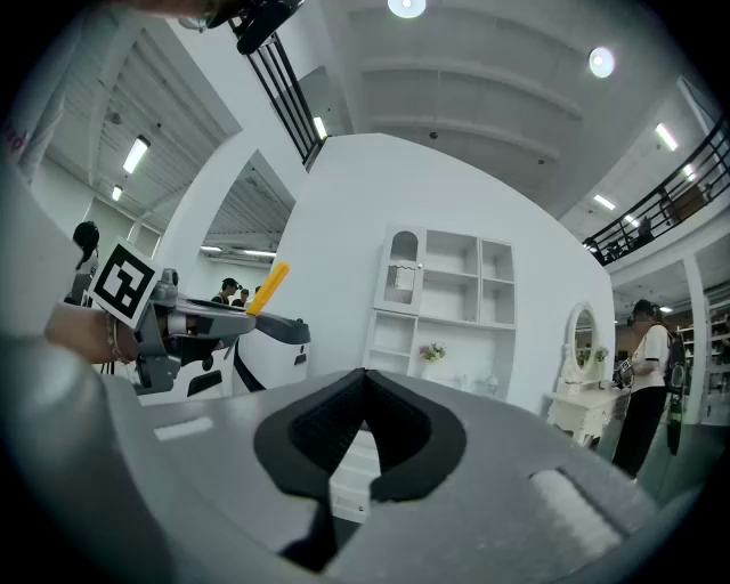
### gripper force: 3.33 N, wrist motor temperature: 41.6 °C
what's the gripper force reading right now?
3.33 N

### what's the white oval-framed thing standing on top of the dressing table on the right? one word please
mirror

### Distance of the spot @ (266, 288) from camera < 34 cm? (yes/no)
Yes

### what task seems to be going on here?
unclear, maybe recording gripper demonstrations

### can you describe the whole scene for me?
it's a big indoor space with white walls, ceiling lights and railings on an upper level. there's a white shelving cabinet against the wall, a white vanity to the right, and a few people around. grey gripper parts fill the bottom of the view, and another device with a black and white square marker is on the left.

